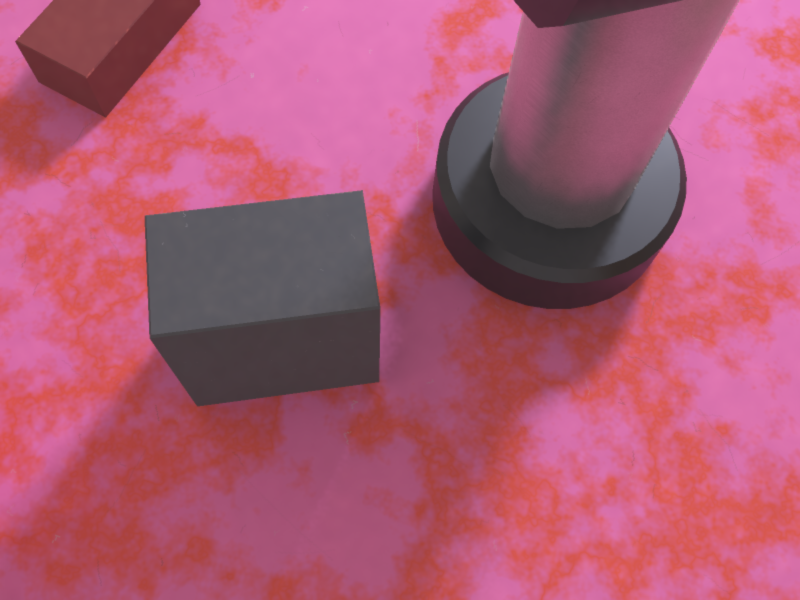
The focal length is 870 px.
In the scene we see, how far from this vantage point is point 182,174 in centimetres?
38.0

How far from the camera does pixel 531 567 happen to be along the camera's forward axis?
0.321 m

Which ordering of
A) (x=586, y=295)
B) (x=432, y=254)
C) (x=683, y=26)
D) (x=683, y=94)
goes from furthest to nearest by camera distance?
(x=432, y=254) → (x=586, y=295) → (x=683, y=94) → (x=683, y=26)

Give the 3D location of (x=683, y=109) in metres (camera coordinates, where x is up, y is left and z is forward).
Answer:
(0.088, -0.131, 0.400)

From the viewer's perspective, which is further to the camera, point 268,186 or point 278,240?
point 268,186

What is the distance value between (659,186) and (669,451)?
0.104 meters

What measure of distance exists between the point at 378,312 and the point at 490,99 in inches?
5.01

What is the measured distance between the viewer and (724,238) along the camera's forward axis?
1.231ft

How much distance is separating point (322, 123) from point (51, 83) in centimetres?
12.2

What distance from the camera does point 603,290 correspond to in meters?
0.345

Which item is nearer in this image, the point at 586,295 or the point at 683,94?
the point at 683,94

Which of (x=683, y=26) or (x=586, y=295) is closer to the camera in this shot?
(x=683, y=26)

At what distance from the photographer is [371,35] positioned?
0.412 m

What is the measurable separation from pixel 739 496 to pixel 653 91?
167mm

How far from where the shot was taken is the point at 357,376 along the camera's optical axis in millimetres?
334

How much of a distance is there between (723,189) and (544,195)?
113 mm

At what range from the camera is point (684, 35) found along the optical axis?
233 millimetres

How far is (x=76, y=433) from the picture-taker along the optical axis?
1.099 feet

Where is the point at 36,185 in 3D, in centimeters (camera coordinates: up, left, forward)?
(5.0, 15.8, 37.6)

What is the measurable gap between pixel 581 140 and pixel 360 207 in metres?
0.075

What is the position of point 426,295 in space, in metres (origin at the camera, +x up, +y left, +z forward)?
(0.002, -0.011, 0.361)

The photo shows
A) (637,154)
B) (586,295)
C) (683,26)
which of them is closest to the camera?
(683,26)

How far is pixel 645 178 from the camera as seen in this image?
345mm
